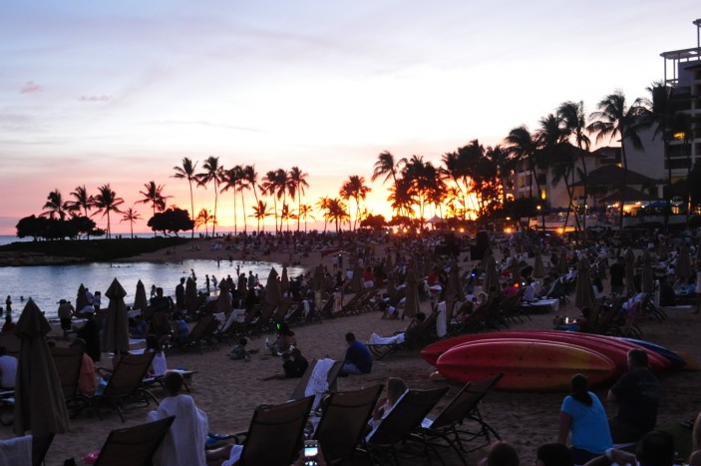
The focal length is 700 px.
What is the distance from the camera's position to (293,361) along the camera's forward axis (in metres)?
12.7

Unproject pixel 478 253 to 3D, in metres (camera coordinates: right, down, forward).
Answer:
(8.57, 1.42, 46.80)

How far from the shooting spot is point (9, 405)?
10141 mm

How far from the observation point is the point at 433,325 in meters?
15.4

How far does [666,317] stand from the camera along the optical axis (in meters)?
17.5

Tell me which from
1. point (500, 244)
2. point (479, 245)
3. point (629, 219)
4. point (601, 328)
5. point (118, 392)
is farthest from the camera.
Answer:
point (629, 219)

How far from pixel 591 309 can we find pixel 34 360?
10.6m

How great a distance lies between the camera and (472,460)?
728cm

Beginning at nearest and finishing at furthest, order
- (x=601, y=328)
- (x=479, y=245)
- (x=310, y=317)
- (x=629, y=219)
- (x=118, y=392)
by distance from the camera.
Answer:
(x=118, y=392) < (x=601, y=328) < (x=310, y=317) < (x=479, y=245) < (x=629, y=219)

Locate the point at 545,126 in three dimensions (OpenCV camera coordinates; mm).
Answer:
(18782, -10221, 67234)

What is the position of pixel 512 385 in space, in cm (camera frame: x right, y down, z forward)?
(240, 226, 1029)

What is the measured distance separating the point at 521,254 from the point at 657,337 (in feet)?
101

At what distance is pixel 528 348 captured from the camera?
1022 cm

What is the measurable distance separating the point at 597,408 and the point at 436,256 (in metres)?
42.1

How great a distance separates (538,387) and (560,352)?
61 centimetres

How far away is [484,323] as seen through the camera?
1725 centimetres

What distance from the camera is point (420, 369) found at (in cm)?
1288

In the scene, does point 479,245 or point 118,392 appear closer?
point 118,392

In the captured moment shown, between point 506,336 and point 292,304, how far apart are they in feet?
39.6

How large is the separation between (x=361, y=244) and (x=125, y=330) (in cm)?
6752

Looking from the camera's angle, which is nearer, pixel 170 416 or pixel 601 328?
pixel 170 416

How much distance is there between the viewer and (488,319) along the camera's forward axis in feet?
56.8

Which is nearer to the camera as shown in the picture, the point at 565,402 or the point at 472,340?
the point at 565,402
